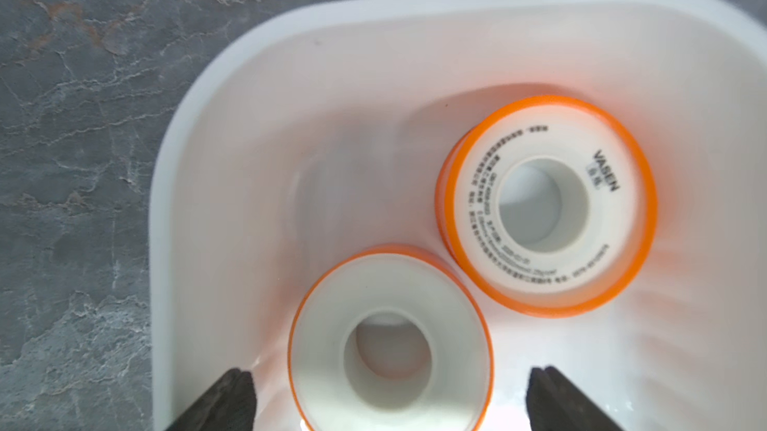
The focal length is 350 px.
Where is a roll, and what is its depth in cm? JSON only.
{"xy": [388, 291], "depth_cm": 11.9}
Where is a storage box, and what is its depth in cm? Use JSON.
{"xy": [433, 6], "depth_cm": 8.6}
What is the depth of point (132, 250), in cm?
15.6
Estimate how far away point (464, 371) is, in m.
0.116
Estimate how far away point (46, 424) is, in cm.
15.6
